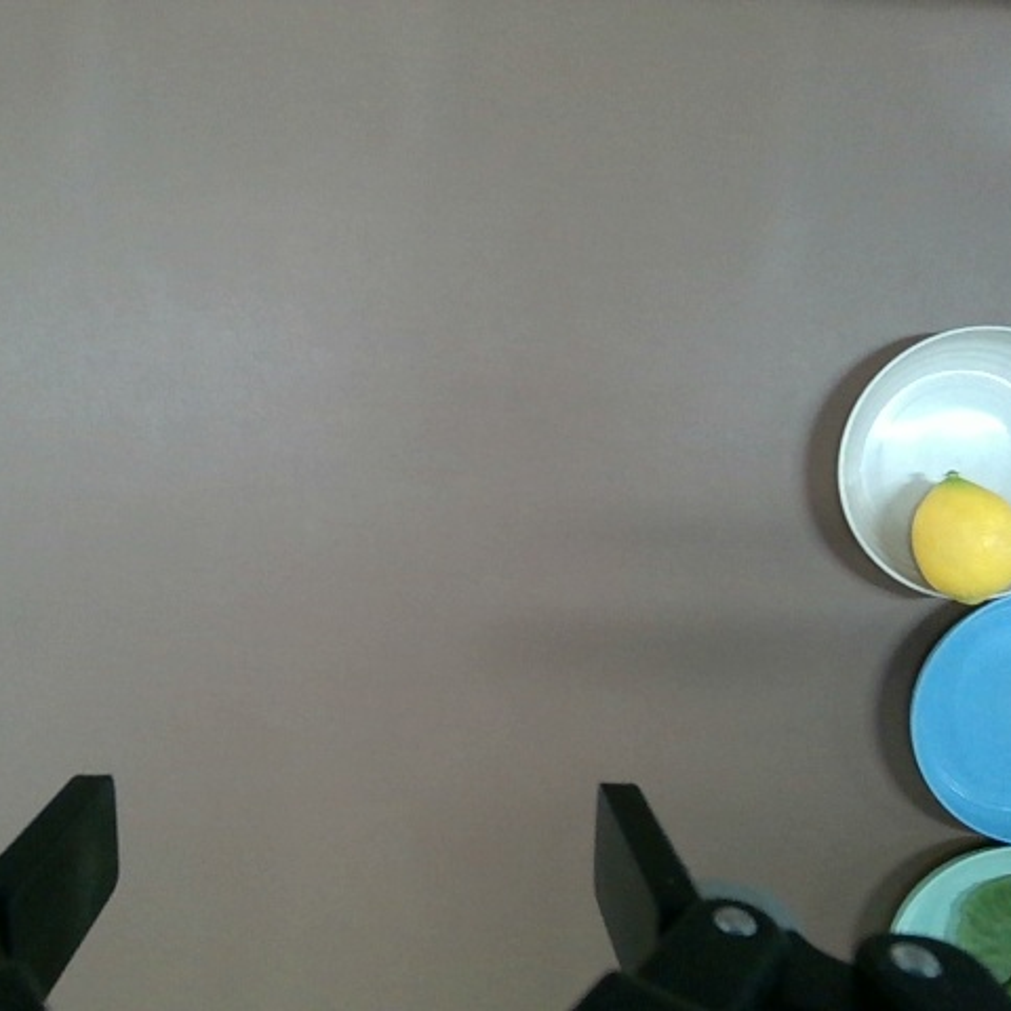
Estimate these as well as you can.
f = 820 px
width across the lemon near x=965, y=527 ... 3.1in
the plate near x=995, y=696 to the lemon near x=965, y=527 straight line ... 6.1in
